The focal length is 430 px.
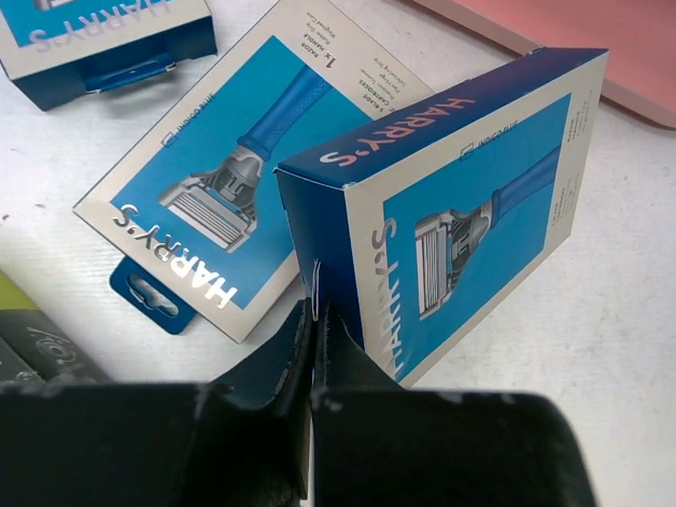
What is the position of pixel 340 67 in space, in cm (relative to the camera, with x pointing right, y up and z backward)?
(0.2, 11.0, -25.2)

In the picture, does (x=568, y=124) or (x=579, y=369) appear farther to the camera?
(x=579, y=369)

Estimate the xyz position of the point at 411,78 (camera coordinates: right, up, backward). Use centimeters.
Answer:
(4.5, 10.7, -25.9)

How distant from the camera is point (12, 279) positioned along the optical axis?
236mm

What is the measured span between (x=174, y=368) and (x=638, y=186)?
13.79 inches

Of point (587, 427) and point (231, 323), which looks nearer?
point (231, 323)

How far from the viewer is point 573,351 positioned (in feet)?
0.955

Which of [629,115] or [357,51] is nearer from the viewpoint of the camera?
[357,51]

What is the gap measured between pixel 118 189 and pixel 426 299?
0.551ft

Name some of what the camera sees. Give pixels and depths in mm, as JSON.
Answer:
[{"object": "blue-and-white razor pack", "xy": [467, 212], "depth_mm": 169}]

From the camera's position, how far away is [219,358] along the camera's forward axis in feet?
0.823

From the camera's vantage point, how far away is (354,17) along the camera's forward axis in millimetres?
293

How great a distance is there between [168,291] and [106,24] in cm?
15.0

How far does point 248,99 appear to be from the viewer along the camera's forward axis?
0.240 metres

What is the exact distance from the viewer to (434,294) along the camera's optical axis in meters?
0.174

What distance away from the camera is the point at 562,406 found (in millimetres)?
284

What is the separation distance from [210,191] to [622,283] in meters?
0.291

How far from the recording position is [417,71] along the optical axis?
0.973ft
